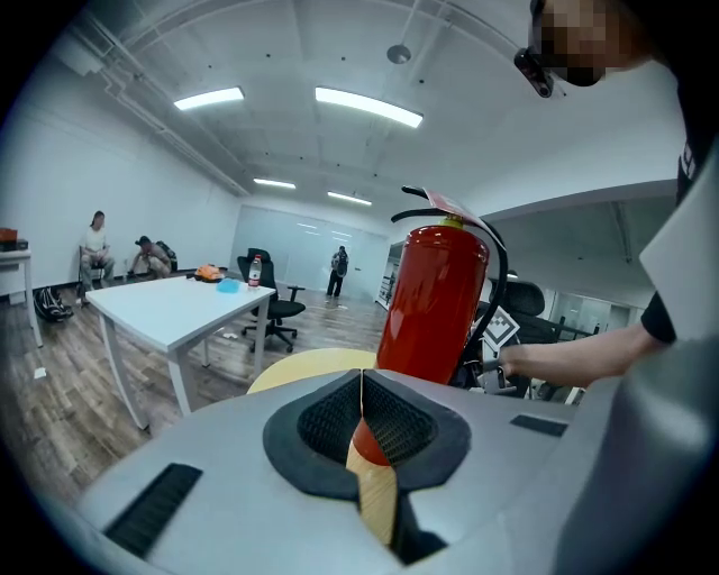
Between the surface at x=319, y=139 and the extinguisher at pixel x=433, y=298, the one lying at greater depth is the surface at x=319, y=139.
